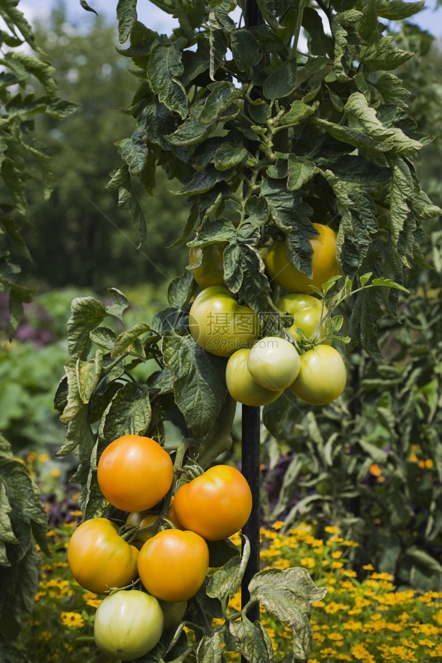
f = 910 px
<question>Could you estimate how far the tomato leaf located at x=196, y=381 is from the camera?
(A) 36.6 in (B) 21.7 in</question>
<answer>(A)</answer>
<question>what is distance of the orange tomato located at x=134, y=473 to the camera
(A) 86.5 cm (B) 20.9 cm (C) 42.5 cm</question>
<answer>(A)</answer>
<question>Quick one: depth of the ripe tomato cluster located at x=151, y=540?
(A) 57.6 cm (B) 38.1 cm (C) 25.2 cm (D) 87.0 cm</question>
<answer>(D)</answer>
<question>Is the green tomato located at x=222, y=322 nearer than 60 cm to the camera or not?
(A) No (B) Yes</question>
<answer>(A)</answer>
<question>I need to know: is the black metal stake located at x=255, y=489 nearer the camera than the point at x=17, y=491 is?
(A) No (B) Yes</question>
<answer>(B)</answer>
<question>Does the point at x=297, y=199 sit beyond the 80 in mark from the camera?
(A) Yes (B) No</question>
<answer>(B)</answer>
